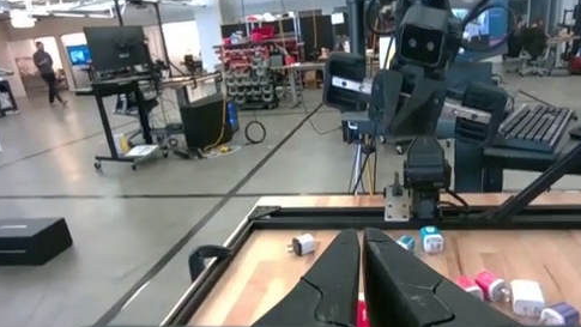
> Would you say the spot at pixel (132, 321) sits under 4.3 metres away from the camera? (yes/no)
yes
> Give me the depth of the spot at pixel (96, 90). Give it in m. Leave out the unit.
4.11
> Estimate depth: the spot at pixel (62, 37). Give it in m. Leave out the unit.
5.85
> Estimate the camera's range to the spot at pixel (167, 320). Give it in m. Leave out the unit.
0.57
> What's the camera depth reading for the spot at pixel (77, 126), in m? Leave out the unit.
6.35
